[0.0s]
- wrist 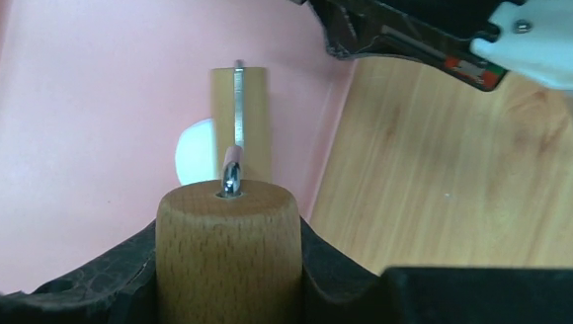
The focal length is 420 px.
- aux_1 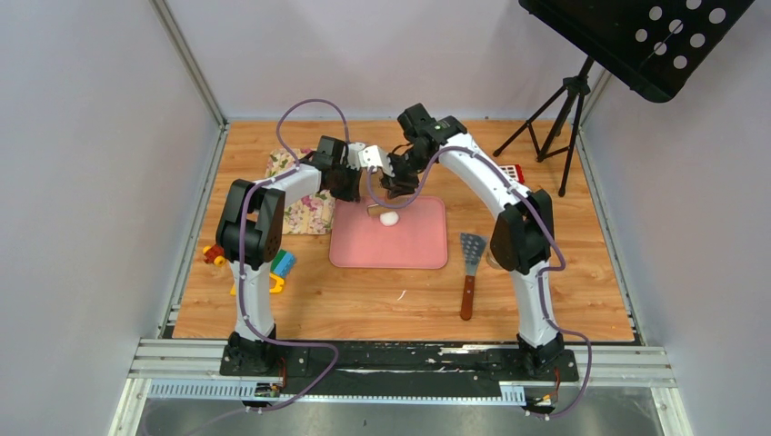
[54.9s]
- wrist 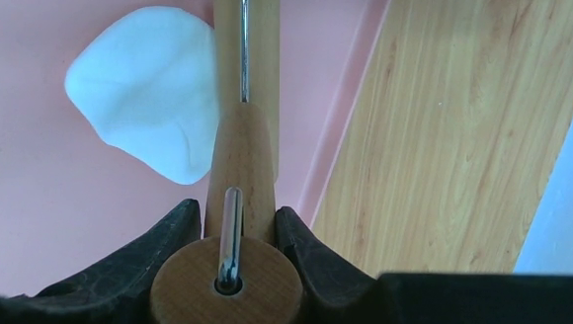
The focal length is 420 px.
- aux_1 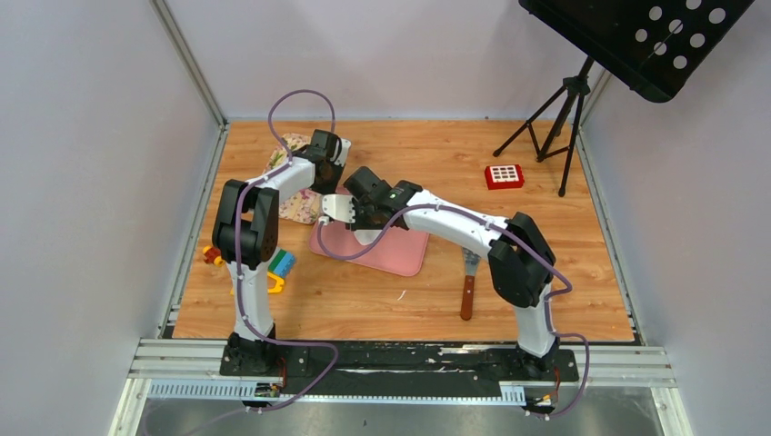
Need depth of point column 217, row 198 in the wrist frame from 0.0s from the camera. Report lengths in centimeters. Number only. 8.9
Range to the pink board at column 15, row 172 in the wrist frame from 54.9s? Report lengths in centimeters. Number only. 19.2
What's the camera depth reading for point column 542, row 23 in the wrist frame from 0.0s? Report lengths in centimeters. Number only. 15.5
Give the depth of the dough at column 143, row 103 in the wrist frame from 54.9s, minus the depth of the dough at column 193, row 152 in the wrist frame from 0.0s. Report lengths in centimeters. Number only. -4.6
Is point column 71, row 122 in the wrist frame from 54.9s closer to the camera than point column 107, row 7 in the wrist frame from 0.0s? yes
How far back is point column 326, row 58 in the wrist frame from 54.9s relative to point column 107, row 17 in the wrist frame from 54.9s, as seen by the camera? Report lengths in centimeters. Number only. 7.3
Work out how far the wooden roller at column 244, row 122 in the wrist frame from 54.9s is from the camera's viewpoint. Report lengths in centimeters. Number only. 16.8
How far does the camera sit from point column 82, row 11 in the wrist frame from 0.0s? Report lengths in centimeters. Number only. 24.5
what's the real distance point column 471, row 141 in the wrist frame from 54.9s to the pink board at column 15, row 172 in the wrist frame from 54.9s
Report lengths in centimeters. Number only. 34.5
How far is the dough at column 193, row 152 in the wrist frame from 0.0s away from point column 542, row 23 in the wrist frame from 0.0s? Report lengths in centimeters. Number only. 18.2
